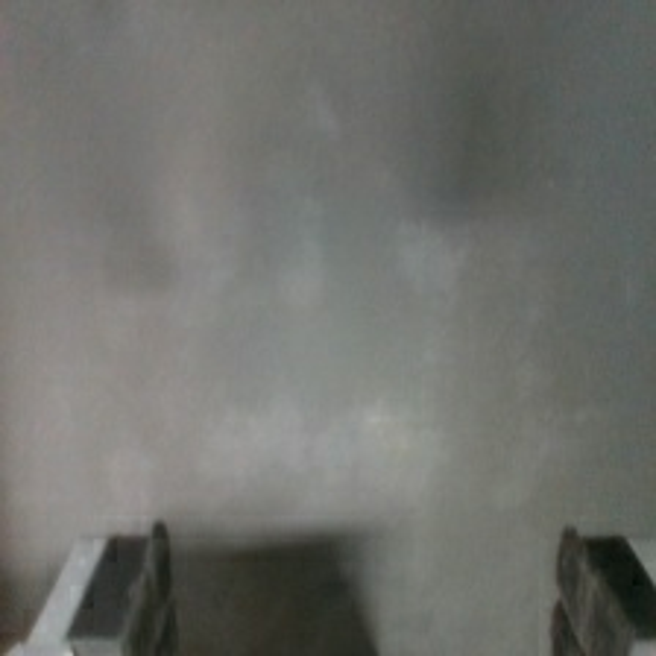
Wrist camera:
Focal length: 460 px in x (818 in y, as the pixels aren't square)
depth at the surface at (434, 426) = 4.8 in
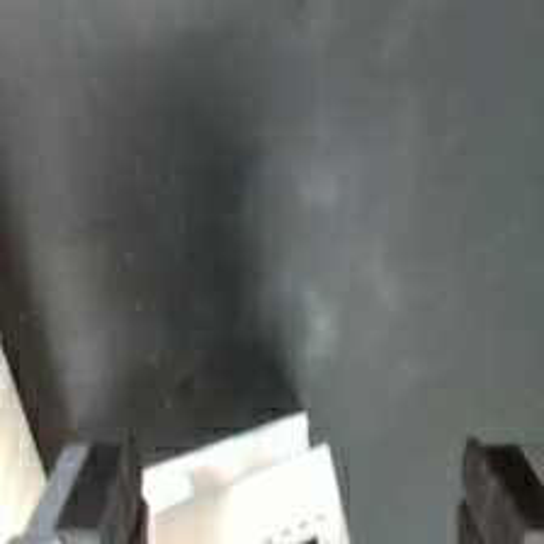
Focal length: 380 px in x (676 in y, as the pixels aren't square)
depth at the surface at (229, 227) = 5.7 in
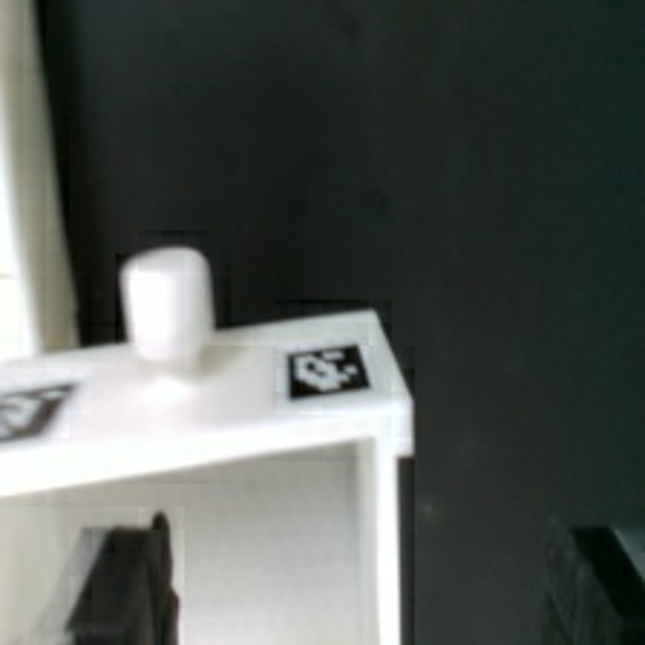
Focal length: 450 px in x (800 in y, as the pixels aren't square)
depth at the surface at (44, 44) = 6.5 in
